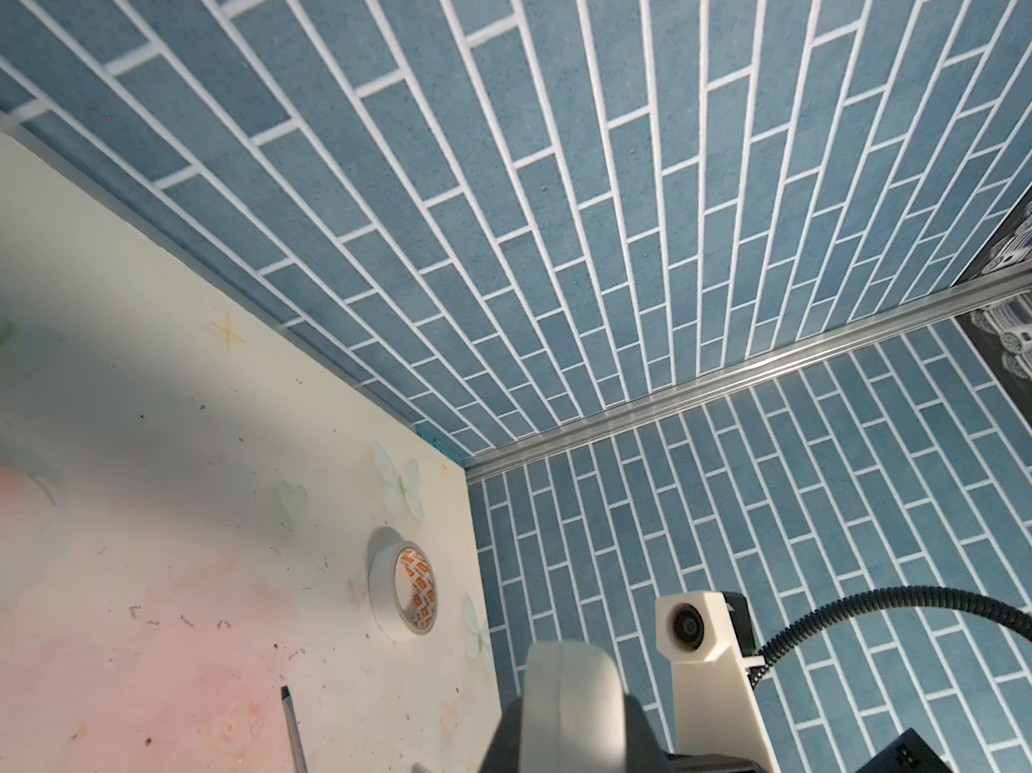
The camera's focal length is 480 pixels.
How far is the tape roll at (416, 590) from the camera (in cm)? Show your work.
True size ≈ 10.1 cm
Edges: (389, 546), (415, 635)
Apparent size = √((415 − 389)² + (635 − 546)²) = 93 px
Distance from the camera = focal length × true size ÷ apparent size = 480 × 10.1 ÷ 93 = 52.1 cm
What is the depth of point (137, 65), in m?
0.29
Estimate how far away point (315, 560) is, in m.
0.41
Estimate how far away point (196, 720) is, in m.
0.28
